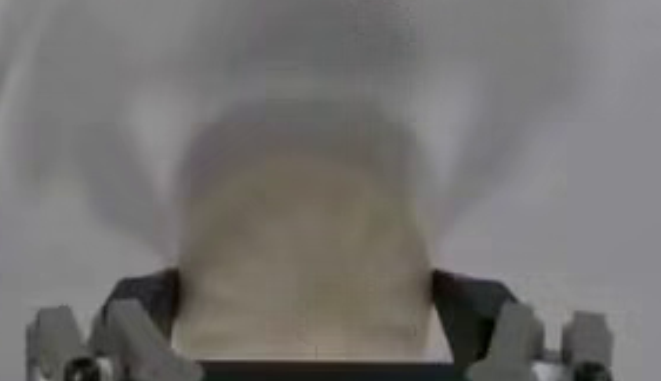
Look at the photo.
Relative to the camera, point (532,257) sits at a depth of 0.264 m.
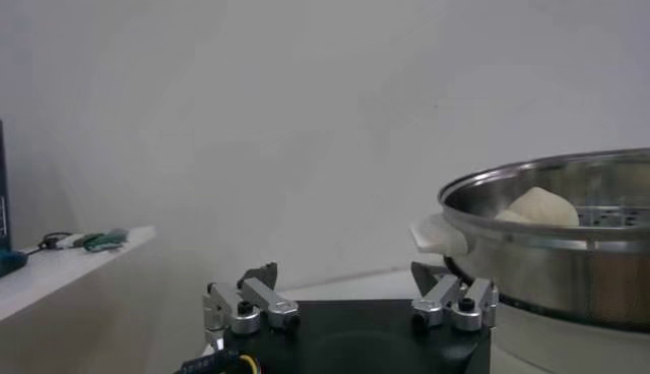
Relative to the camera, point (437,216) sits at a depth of 0.370 m.
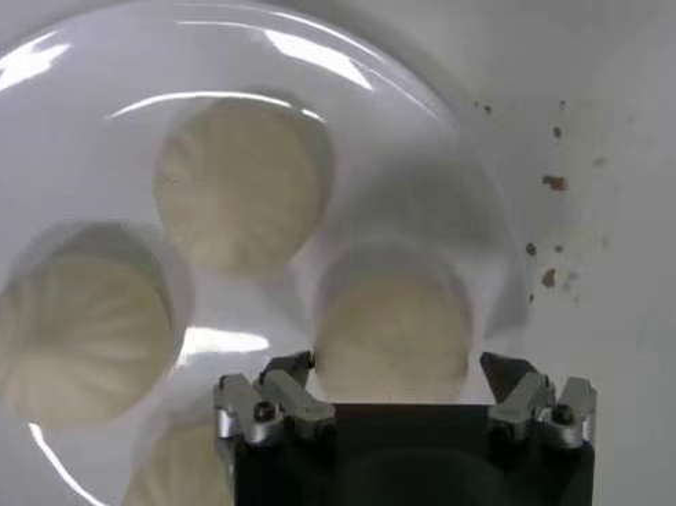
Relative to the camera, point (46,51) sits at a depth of 0.216 m.
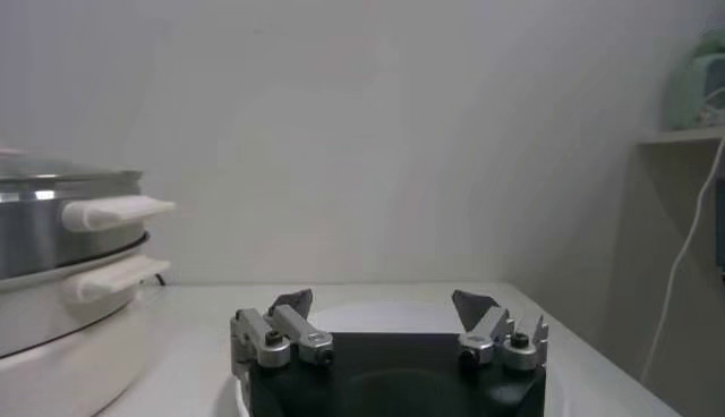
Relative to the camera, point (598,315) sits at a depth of 0.775 m.
